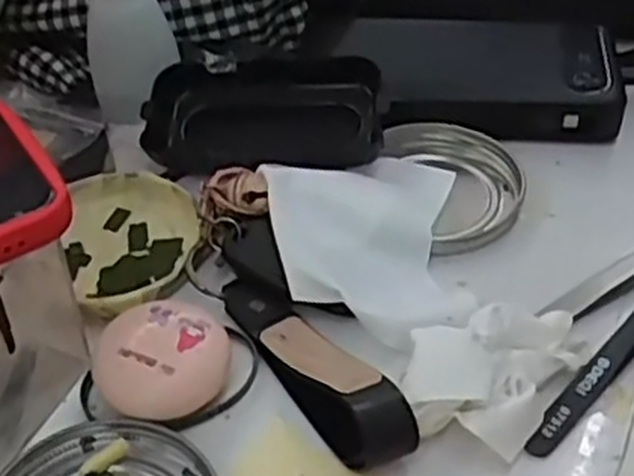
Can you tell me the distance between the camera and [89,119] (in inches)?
16.85

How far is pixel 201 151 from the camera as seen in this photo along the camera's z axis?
1.364 feet

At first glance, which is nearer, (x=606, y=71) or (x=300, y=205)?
(x=300, y=205)

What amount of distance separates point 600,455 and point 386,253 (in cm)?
11.2

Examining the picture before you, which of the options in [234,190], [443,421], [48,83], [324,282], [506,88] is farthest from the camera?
[48,83]

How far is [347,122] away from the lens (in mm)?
411

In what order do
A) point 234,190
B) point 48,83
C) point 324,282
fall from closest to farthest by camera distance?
point 324,282
point 234,190
point 48,83

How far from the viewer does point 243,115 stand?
16.58 inches

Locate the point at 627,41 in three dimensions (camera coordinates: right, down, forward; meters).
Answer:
(0.168, -0.106, 0.482)

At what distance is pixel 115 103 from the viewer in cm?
44.4

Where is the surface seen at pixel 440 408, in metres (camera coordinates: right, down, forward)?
(0.041, 0.057, 0.297)

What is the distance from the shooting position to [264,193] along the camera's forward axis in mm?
365

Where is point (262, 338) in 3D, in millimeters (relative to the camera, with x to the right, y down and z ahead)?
(-21, 38, 335)

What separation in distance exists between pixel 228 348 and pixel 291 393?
1.11 inches

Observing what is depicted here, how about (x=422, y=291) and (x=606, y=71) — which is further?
(x=606, y=71)

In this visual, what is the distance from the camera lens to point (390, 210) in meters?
0.37

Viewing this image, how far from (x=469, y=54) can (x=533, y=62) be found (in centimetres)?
3.1

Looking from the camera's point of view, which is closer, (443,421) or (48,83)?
(443,421)

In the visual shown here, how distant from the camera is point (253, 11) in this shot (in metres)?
0.44

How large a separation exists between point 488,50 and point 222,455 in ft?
0.78

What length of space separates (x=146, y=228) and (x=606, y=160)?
21.9 cm

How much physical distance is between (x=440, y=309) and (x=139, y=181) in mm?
151

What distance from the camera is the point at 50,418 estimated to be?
31.9 cm
